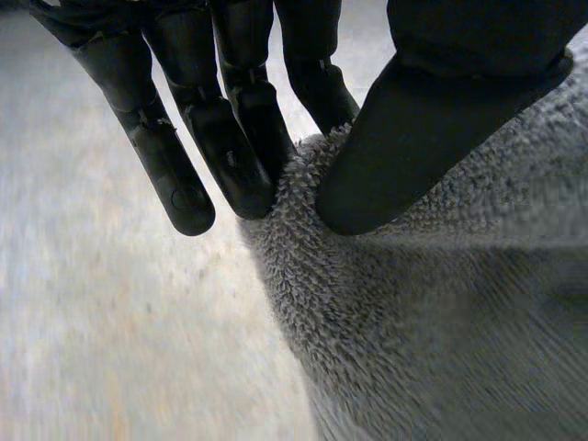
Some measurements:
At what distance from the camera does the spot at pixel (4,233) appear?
Approximately 68.2 centimeters.
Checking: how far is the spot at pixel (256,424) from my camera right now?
Approximately 51.4 centimeters.
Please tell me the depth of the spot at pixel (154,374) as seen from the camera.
Approximately 54.6 centimeters.
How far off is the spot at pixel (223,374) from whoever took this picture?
Approximately 54.6 centimeters.
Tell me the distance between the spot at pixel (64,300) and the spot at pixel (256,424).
Approximately 38.6 centimeters.
